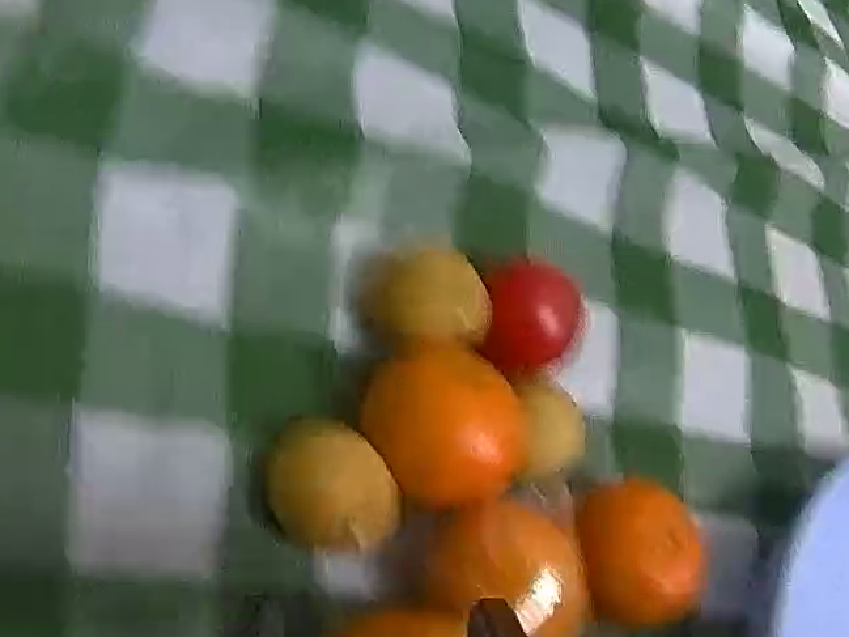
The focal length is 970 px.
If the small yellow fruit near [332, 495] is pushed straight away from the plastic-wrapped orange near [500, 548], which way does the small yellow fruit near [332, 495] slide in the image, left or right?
Left
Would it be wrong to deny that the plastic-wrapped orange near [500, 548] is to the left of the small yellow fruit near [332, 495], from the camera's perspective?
No
